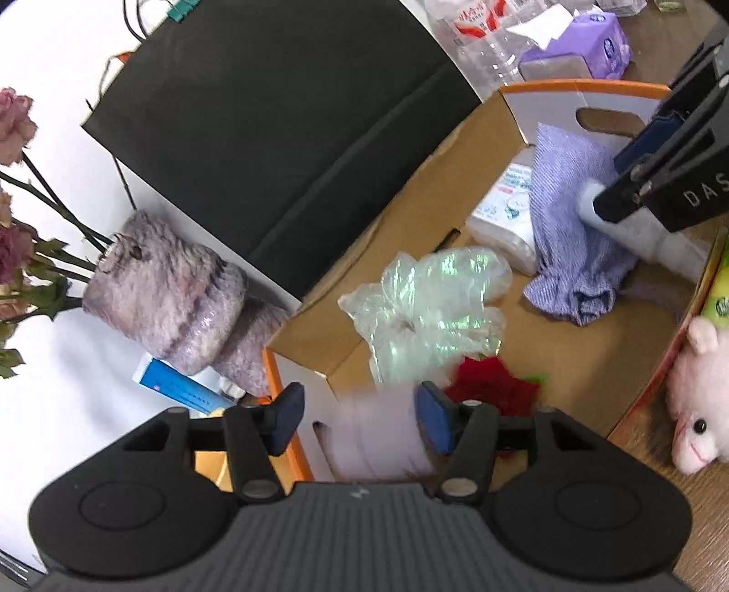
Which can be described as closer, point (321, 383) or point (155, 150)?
point (155, 150)

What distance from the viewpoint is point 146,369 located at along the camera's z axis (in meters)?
0.337

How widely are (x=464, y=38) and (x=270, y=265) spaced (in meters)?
0.339

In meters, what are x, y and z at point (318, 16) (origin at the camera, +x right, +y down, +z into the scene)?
(-0.033, -0.226, 0.192)

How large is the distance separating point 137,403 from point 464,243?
1.783ft

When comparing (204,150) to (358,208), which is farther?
(358,208)

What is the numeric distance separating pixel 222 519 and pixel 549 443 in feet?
0.248

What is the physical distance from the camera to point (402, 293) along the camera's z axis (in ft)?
0.751

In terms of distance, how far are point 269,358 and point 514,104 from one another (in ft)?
1.055

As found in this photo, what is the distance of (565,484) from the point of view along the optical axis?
0.176ft

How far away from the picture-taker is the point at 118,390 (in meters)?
0.444

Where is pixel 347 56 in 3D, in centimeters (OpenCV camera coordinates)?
(-1.0, -19.8, 21.6)

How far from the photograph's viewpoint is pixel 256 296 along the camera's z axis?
409 millimetres

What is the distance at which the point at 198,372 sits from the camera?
1.050 ft

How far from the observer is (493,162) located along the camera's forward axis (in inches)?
11.32

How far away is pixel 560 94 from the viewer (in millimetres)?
203

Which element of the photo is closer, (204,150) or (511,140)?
(204,150)
